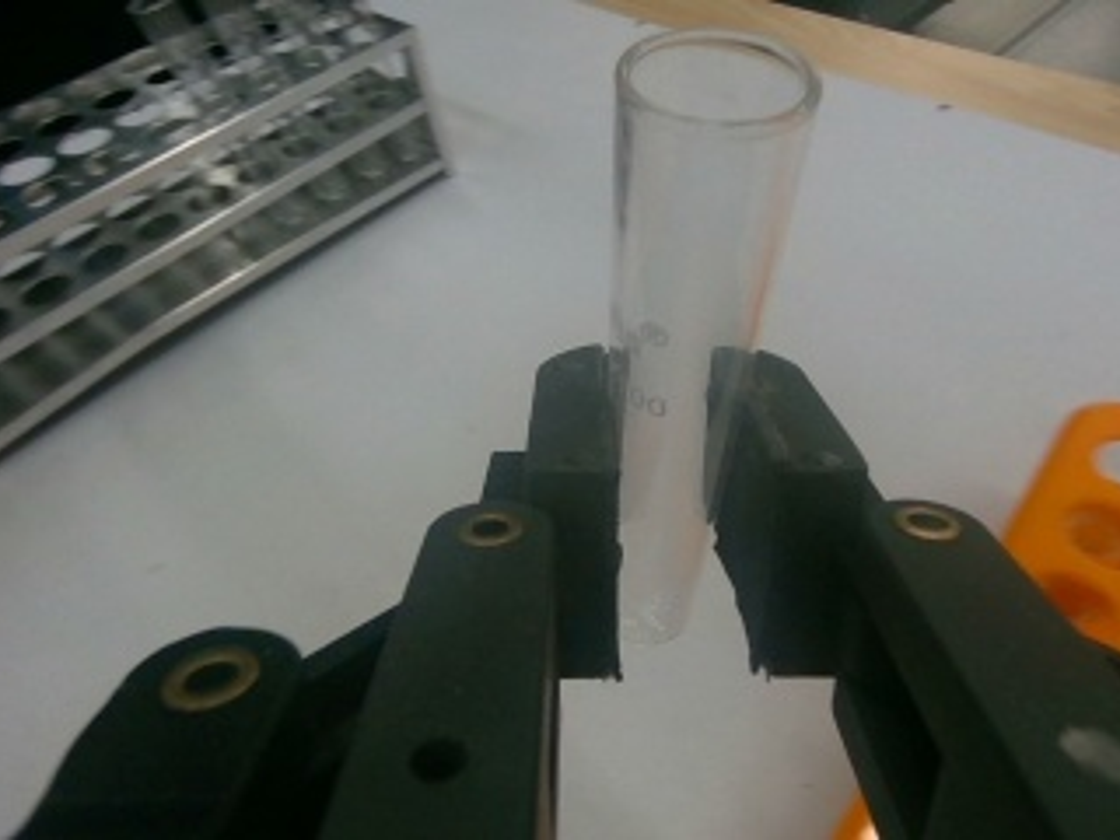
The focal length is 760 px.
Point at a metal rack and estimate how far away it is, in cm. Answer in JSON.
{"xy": [75, 250], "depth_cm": 29.0}
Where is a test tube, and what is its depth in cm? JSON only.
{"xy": [715, 89], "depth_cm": 7.2}
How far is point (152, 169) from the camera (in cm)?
27.7
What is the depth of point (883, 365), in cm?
27.0
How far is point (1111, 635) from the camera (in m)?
0.15
